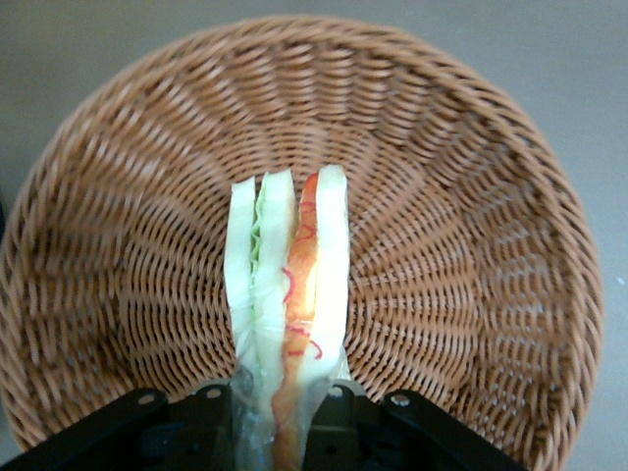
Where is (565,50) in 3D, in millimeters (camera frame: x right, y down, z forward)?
(156, -119, 237)

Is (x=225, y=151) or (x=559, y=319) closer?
(x=559, y=319)

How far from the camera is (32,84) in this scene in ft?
0.772

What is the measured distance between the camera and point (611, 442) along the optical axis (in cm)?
24.0

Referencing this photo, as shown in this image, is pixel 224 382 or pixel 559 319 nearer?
pixel 224 382

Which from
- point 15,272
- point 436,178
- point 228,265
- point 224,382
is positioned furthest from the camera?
point 436,178

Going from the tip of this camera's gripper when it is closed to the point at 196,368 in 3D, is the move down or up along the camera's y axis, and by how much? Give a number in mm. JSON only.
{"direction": "down", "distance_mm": 22}

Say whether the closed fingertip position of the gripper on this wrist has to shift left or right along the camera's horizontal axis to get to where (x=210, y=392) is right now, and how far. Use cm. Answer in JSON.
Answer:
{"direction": "left", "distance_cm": 1.9}

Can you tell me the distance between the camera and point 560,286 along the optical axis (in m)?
0.185

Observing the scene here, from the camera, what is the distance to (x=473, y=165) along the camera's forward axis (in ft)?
0.661

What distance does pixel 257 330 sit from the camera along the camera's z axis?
124mm

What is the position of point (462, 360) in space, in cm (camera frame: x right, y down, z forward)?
(8.6, 7.1, 22.3)

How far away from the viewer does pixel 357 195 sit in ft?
0.723

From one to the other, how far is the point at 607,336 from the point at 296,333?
0.226 metres

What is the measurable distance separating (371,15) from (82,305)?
0.242 m

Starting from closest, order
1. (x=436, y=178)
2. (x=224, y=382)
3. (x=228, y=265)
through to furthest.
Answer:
(x=224, y=382) → (x=228, y=265) → (x=436, y=178)

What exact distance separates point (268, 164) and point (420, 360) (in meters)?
0.144

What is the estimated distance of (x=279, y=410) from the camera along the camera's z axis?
11.1 cm

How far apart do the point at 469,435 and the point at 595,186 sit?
0.683 feet

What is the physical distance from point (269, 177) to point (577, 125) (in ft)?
0.664

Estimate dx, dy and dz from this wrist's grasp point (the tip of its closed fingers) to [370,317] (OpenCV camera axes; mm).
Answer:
(43, -8, 55)

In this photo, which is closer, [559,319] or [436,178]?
[559,319]

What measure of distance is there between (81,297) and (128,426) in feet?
0.431

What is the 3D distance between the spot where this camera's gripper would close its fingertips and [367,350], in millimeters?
71

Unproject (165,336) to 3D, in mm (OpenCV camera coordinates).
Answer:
(-88, 56, 221)

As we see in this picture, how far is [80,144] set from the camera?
183 mm

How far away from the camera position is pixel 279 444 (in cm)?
10.6
